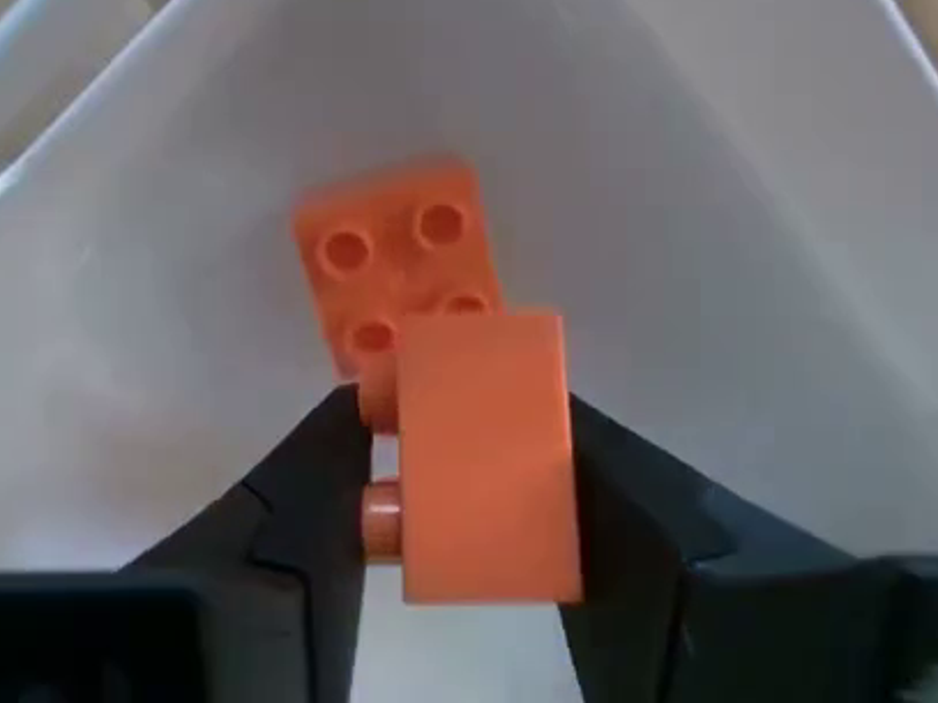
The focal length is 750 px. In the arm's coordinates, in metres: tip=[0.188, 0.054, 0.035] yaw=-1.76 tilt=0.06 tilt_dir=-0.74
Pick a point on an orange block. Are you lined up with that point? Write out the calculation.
Orange block: at (487, 457)
Spot straight below the gripper: (454, 419)
Error right in the image ≈ 0.000 m
Error up in the image ≈ 0.009 m, ignoring height (the point only appears below the landing spot because of the viewpoint)
Image right, in the arm's axes = (cos(yaw), sin(yaw)) = (cos(-1.76), sin(-1.76)) = (-0.188, -0.982)
Image up, in the arm's axes = (-sin(yaw), cos(yaw)) = (0.982, -0.188)
Move = error right × image right + error up × image up = 0.000 × (-0.188, -0.982) + 0.009 × (0.982, -0.188) = (0.009, -0.002) m
New position = tip + move = (0.188, 0.054) + (0.009, -0.002) = (0.197, 0.052) m
Distance to move = √(0.009² + (-0.002)²) = 0.009 m
Lined up (within 0.02 m)? 0.009 < 0.02, so yes
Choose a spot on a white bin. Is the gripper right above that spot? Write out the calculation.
White bin: at (830, 220)
Spot straight below the gripper: (454, 419)
Error right in the image ≈ 0.085 m
Error up in the image ≈ 0.018 m
Image right, in the arm's axes = (cos(yaw), sin(yaw)) = (cos(-1.76), sin(-1.76)) = (-0.188, -0.982)
Image up, in the arm's axes = (-sin(yaw), cos(yaw)) = (0.982, -0.188)
Move = error right × image right + error up × image up = 0.085 × (-0.188, -0.982) + 0.018 × (0.982, -0.188) = (0.002, -0.087) m
New position = tip + move = (0.188, 0.054) + (0.002, -0.087) = (0.190, -0.033) m
Distance to move = √(0.002² + (-0.087)²) = 0.087 m
Lined up (within 0.02 m)? 0.087 ≥ 0.02, so no
